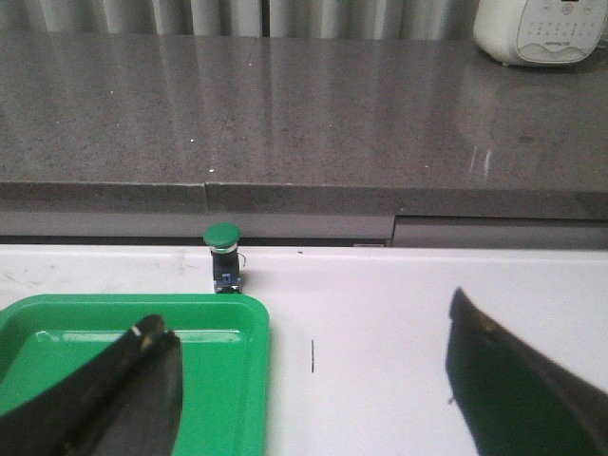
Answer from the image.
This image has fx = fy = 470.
### How far away from the fingertips is the green button at (x=222, y=235)? No need to be exact.
Approx. 384 mm.

### Please estimate how far the green tray at (x=51, y=332) lies ahead of the gripper tips along its pointing axis. No need to be exact.
Approx. 300 mm.

### how far left or right do the fingers have to go to be in line with the green tray at (x=51, y=332)
No need to be exact.
Left 254 mm.

